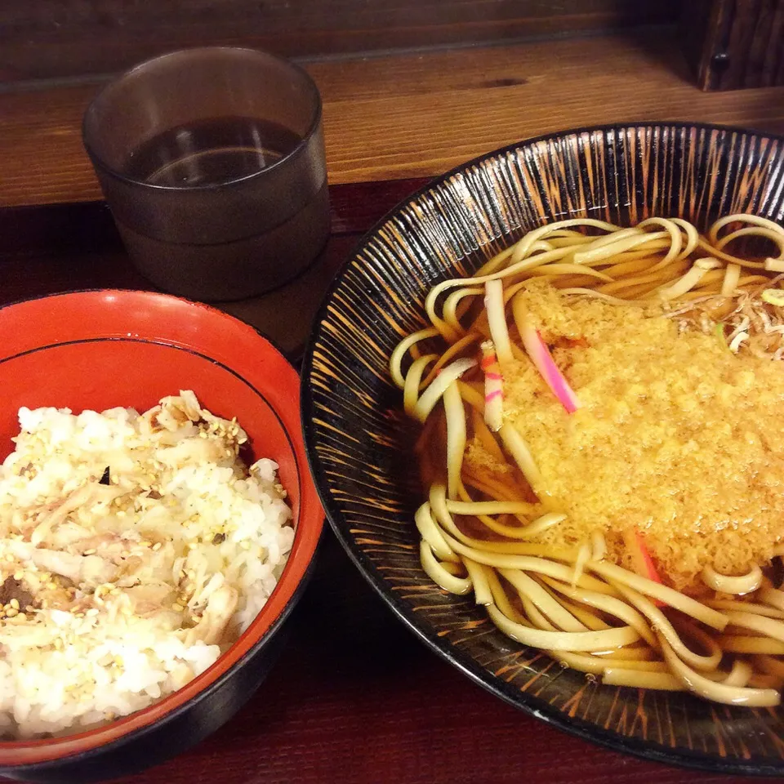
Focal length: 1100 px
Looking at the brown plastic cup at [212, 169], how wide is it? About 7.4 cm.
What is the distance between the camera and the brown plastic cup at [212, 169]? About 36.0 cm.
